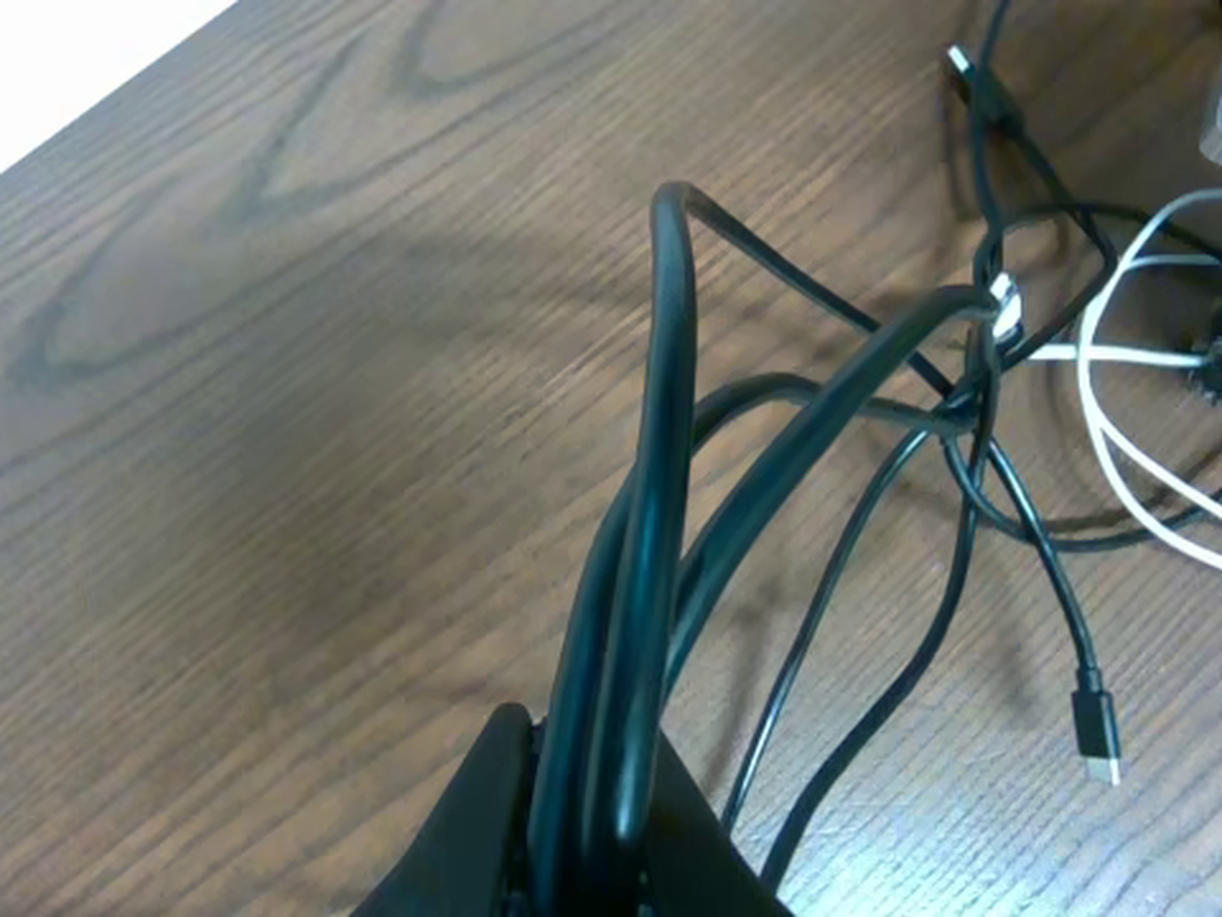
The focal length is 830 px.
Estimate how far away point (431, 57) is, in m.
0.376
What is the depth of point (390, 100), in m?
0.370
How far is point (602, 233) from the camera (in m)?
0.338
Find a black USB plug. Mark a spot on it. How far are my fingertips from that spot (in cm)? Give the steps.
Where the fingertips would meet: pixel (565, 752), depth ≈ 9.5 cm
Black USB plug: pixel (1090, 699), depth ≈ 26.0 cm
Ahead = object depth - fingertip depth = 26.0 - 9.5 = 16.5 cm
Right of the fingertips ≈ 16.5 cm
Down from the fingertips ≈ 4.2 cm
Distance = sqrt(ahead^2 + right^2 + down^2) = sqrt(16.5^2 + 16.5^2 + 4.2^2) = 23.7 cm
